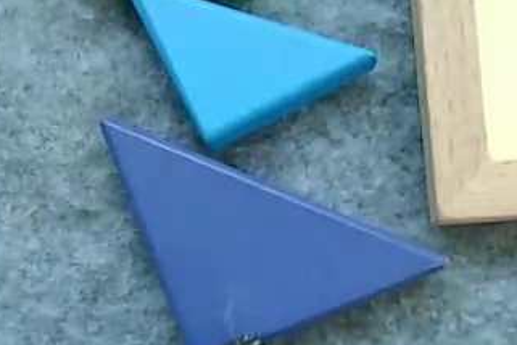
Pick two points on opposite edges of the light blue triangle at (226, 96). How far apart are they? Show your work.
Physical size: about 2.5 cm
Edge pixels: (210, 149), (252, 15)
Size in pixels = sqrt((252 - 210)^2 + (149 - 15)^2) = 140 px
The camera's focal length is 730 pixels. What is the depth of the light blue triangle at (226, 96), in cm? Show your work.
Distance from the camera = focal length * physical size / size in pixels = 730 * 2.5 / 140 = 13.0 cm
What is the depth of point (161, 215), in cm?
12.6
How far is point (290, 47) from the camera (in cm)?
12.7
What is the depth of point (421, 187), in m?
0.132
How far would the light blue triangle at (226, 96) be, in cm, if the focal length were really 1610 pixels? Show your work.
Distance from the camera = focal length * physical size / size in pixels = 1610 * 2.5 / 140 = 28.8 cm
